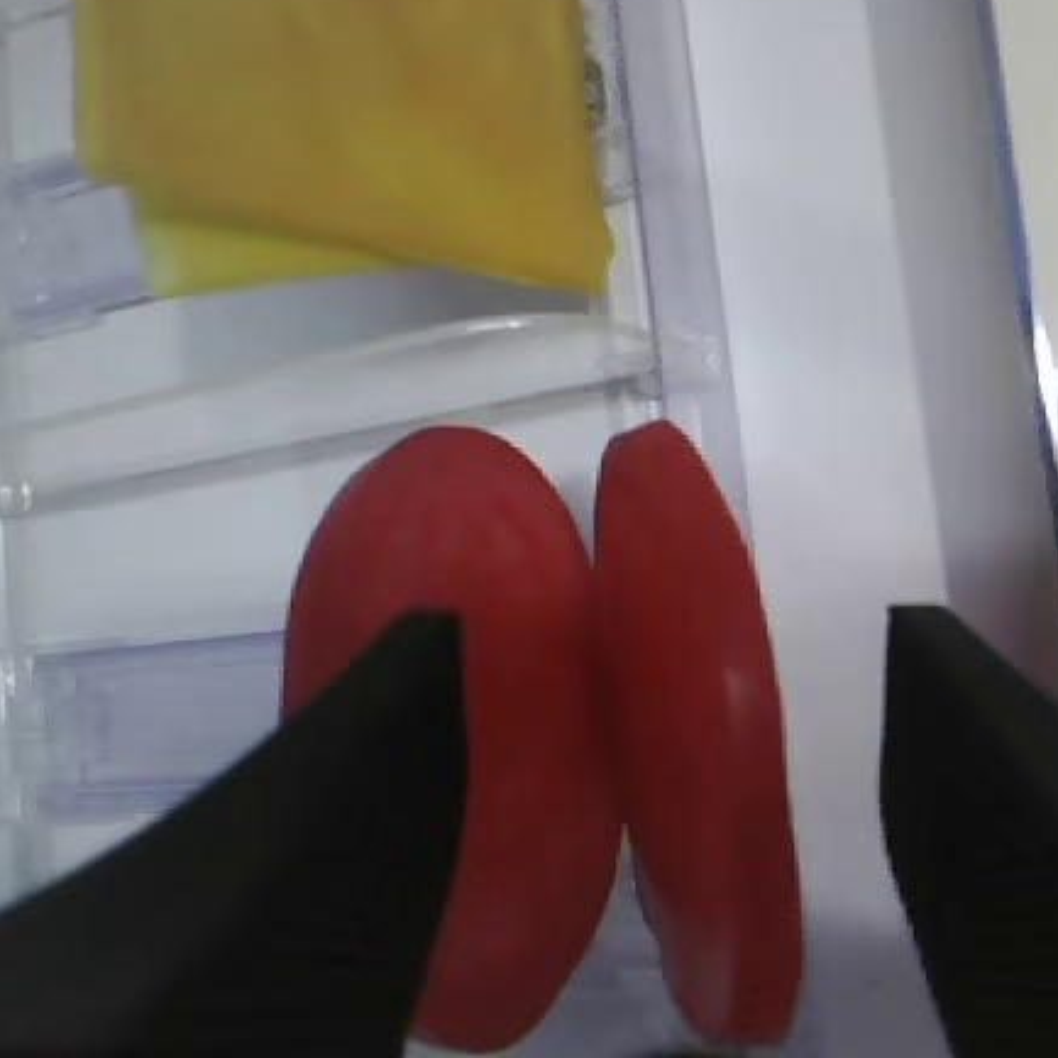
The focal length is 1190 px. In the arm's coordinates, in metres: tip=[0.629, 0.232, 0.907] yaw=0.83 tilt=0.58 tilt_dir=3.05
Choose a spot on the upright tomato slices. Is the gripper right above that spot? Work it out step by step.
Upright tomato slices: pixel (546, 729)
Where the gripper would land: (720, 673)
Error right in the picture ≈ -0.041 m
Error up in the picture ≈ -0.014 m
Picture right, in the arm's axes = (cos(yaw), sin(yaw)) = (cos(0.83), sin(0.83)) = (0.675, 0.738)
Picture up, in the arm's axes = (-sin(yaw), cos(yaw)) = (-0.738, 0.675)
Move = error right × picture right + error up × picture up = -0.041 × (0.675, 0.738) + (-0.014) × (-0.738, 0.675) = (-0.017, -0.040) m
Target = tip + move = (0.629, 0.232) + (-0.017, -0.040) = (0.612, 0.192) m
Length of the move = √((-0.017)² + (-0.040)²) = 0.043 m
Lined up (within 0.02 m)? 0.043 ≥ 0.02, so no
